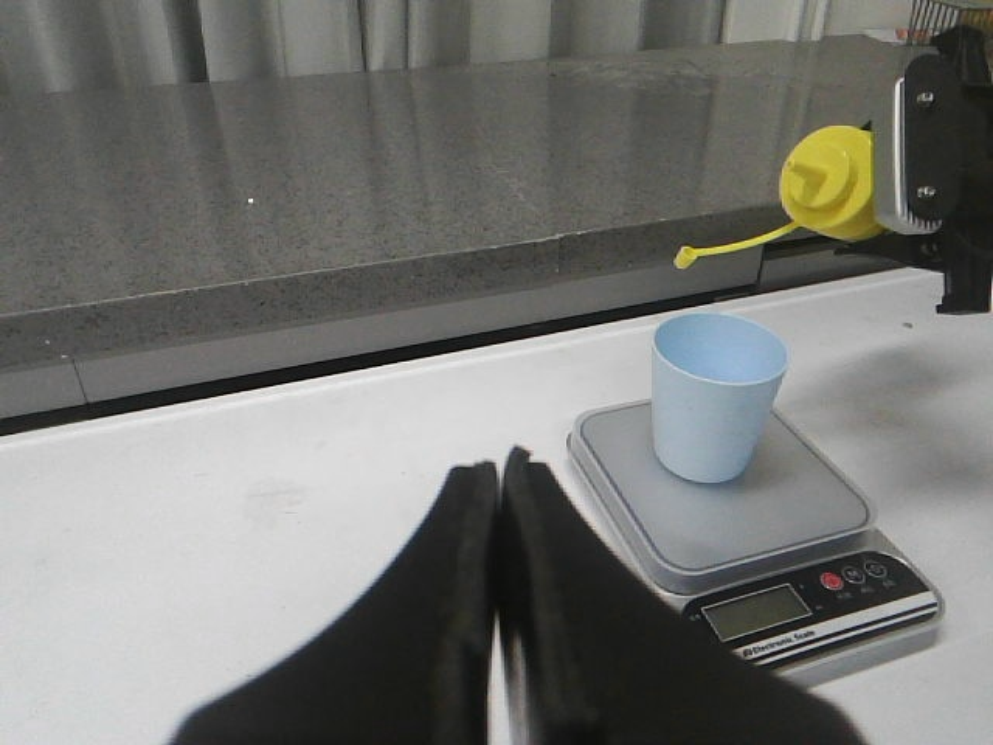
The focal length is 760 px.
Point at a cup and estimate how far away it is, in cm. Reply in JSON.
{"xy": [719, 363], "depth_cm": 46.6}
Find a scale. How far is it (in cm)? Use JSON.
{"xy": [773, 559], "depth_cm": 41.7}
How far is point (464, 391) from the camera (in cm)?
60.0
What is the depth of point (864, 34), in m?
1.323
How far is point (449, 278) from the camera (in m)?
0.605
